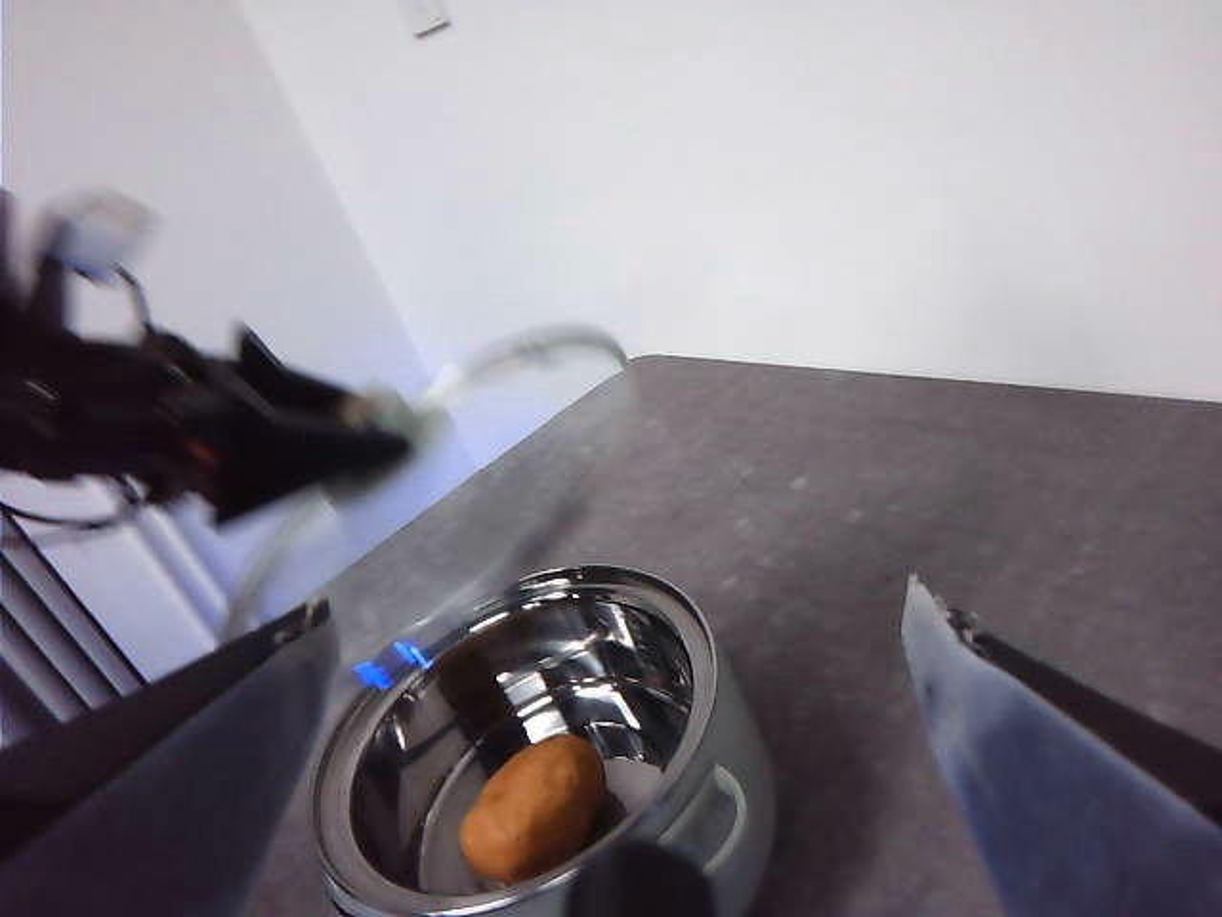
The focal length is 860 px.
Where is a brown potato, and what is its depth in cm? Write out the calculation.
Position in the image: (527, 822)
Opposite edges: (478, 869), (594, 753)
Size in the image = sqrt((594 - 478)**2 + (869 - 753)**2) = 164 px
True size ~ 8.6 cm
Distance from the camera = focal length * true size / size in the image = 860 * 8.6 / 164 = 45.1 cm
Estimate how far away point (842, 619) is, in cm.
63.7
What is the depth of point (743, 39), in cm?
82.8
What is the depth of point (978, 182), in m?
0.742
